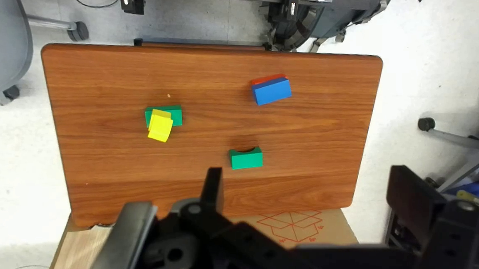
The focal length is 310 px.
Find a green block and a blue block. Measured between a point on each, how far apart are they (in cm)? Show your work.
Green block: at (247, 159), depth ≈ 59.3 cm
Blue block: at (273, 92), depth ≈ 54.6 cm
Gap across the image ≈ 13.2 cm
Depth gap = 59.3 − 54.6 = 4.7 cm
Straight-line distance = √(gap across the image² + depth gap²) = √(13.2² + 4.7²) = 14.0 cm
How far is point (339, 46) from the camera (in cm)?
133.7
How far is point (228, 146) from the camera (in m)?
0.590
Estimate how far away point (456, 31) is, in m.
1.414
